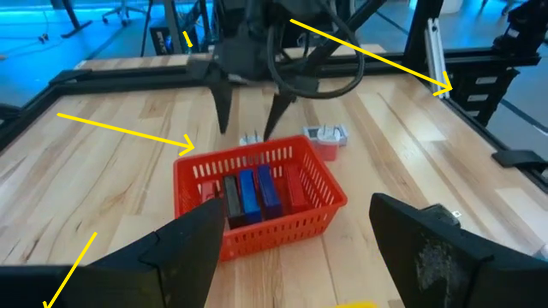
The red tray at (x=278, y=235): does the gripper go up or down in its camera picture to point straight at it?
down
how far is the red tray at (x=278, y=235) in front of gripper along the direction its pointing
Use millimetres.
122
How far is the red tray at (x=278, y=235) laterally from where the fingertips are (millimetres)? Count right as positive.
-8
